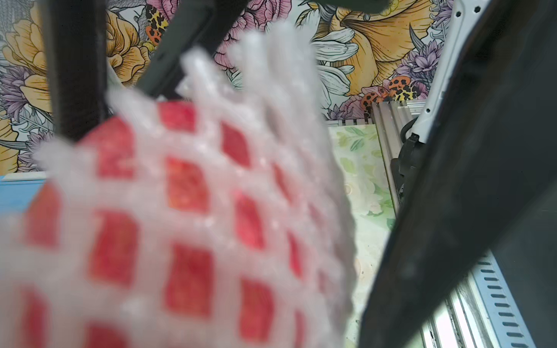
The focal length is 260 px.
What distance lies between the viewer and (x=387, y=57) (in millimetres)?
600

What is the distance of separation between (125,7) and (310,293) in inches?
30.51

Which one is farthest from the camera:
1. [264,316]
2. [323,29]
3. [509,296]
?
[323,29]

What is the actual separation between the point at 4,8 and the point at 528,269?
3.400 feet

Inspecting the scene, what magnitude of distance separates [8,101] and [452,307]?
86.9 centimetres

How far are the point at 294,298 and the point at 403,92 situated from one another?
0.72 meters

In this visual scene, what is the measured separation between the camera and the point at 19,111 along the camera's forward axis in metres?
0.57

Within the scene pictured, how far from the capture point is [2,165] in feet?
1.79

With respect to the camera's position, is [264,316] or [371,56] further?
[371,56]

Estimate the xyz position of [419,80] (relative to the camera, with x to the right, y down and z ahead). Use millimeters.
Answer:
(360, -225, 624)

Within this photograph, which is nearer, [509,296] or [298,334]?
[298,334]

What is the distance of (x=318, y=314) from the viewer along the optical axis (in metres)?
0.06

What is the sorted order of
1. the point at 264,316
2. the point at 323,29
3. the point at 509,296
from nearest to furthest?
the point at 264,316 < the point at 509,296 < the point at 323,29

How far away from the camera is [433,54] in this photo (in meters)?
0.58

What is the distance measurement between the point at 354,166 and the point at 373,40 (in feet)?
0.94

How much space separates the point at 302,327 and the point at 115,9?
79.6cm

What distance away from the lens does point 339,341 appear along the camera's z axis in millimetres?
68

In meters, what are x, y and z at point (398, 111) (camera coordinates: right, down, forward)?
(0.315, -0.155, 0.648)

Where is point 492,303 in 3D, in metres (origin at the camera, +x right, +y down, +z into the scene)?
(0.294, 0.165, 0.342)

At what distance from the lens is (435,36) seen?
0.55 m

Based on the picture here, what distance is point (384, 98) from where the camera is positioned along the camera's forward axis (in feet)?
2.21

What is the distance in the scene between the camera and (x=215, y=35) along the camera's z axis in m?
0.08
